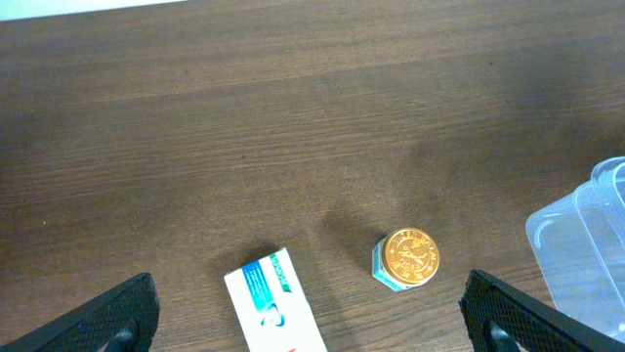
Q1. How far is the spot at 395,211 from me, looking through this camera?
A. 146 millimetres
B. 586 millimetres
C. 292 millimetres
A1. C

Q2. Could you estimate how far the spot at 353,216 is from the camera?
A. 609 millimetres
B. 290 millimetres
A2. B

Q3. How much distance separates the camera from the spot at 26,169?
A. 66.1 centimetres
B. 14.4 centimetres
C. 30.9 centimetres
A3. C

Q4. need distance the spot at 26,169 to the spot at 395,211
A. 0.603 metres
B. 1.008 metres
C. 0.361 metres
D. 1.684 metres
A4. C

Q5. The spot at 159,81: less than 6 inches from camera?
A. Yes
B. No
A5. B

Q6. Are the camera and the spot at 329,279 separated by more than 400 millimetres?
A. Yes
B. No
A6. B

